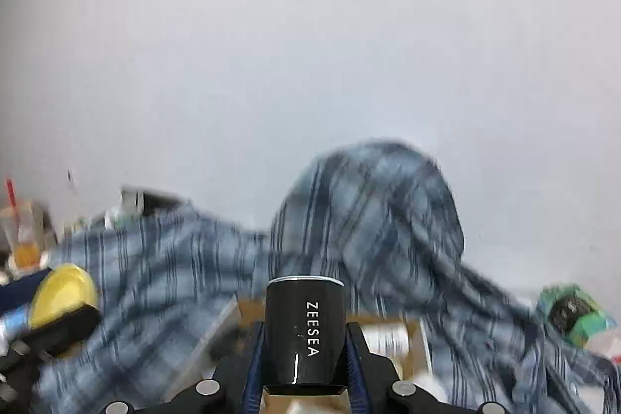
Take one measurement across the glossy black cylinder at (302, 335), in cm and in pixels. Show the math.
Real size ≈ 2.8 cm
Edges: (265, 335), (344, 335)
Size in the image = 344 − 265 = 79 px
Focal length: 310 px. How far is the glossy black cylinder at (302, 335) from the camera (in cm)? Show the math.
Depth = focal length × real size / size in the image = 310 × 2.8 / 79 = 11.0 cm
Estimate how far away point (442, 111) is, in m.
0.393
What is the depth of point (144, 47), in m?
0.506
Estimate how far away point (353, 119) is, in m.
0.448
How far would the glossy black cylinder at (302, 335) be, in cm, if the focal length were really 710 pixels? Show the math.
Depth = focal length × real size / size in the image = 710 × 2.8 / 79 = 25.2 cm
